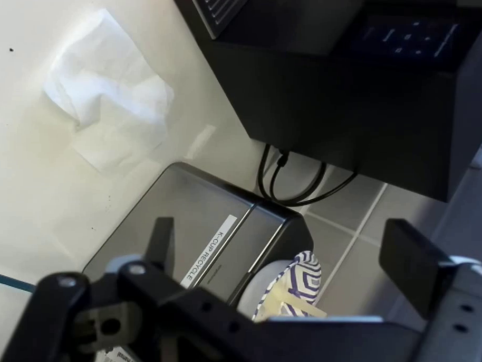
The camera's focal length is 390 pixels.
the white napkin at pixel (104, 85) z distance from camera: 44.2 centimetres
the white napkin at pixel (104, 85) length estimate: 17.0 centimetres
